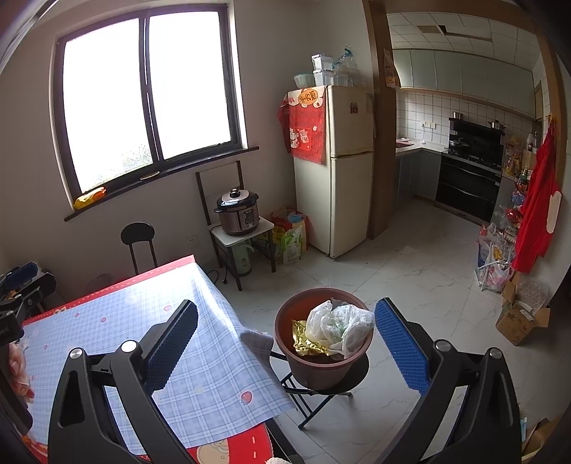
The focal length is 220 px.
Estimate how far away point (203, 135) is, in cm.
154.2
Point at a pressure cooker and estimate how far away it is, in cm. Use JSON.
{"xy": [236, 210], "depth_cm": 136.5}
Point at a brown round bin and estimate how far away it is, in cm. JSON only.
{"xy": [314, 376], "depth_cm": 48.3}
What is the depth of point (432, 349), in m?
0.065
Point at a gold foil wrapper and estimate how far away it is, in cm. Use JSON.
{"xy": [304, 347], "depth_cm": 50.2}
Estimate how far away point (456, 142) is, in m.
2.066
